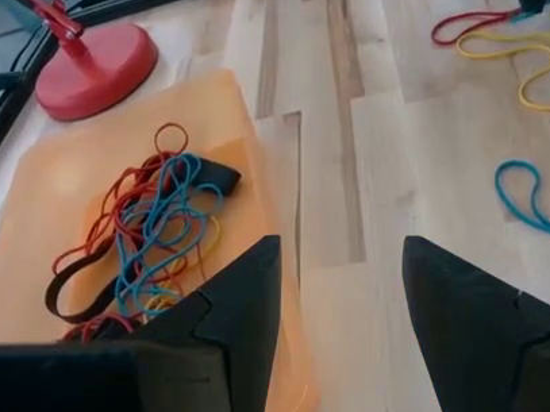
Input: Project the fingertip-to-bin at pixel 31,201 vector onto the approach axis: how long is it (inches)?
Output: 9
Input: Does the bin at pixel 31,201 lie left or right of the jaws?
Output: left
